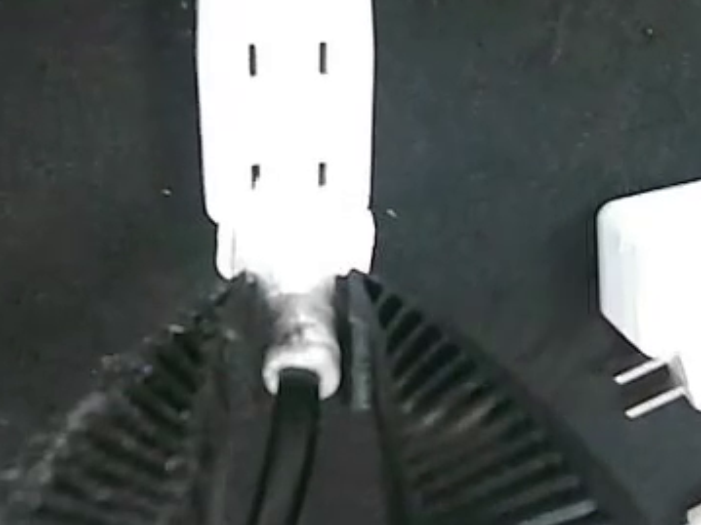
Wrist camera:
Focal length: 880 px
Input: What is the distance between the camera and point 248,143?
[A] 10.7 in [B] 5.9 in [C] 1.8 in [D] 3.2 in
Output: [B]
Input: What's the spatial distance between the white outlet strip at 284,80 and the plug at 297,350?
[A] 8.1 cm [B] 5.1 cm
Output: [B]
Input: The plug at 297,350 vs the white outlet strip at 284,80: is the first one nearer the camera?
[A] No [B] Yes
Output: [B]
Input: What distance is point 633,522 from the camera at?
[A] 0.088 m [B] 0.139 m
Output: [A]
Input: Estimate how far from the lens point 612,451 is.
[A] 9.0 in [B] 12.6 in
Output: [A]
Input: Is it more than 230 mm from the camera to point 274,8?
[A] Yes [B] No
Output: [B]
